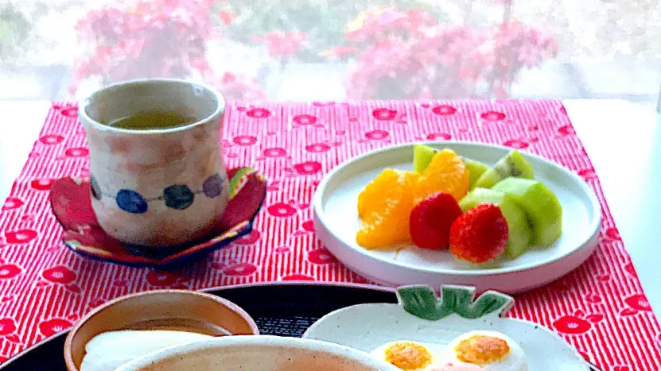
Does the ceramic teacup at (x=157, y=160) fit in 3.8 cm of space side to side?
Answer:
No
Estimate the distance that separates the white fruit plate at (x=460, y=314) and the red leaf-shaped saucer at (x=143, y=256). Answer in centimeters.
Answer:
16.9 cm
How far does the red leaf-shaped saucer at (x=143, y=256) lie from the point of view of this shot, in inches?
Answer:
28.4 in
